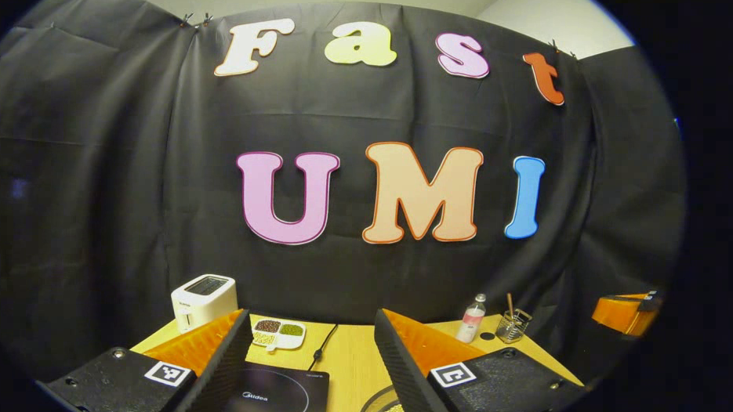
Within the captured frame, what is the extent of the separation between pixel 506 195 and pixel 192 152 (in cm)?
101.7

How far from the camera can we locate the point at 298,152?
2.192 ft

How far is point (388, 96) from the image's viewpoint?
0.660m

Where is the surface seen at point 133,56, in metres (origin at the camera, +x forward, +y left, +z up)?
(0.418, 0.771, 0.619)

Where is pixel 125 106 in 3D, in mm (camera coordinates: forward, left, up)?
(457, 758, 381)

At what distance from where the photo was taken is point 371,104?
66.0cm

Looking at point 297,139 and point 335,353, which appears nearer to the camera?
point 335,353

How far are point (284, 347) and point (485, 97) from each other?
101.0 cm

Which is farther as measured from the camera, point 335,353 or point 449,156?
point 449,156

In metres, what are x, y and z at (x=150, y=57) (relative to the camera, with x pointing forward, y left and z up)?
(0.492, 0.747, 0.639)

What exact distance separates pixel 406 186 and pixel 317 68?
48.2 centimetres

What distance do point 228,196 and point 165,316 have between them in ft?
2.048

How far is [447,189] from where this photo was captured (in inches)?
26.65

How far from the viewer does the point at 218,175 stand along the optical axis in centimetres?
66.2

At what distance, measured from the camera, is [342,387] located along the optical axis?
1.380 ft

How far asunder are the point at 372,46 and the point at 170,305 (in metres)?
1.282

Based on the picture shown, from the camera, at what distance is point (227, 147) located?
659mm

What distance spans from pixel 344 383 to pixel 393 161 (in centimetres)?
64.2

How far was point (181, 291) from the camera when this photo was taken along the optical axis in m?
0.476

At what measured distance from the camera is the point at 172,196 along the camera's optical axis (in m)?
0.657

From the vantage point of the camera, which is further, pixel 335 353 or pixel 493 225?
pixel 493 225
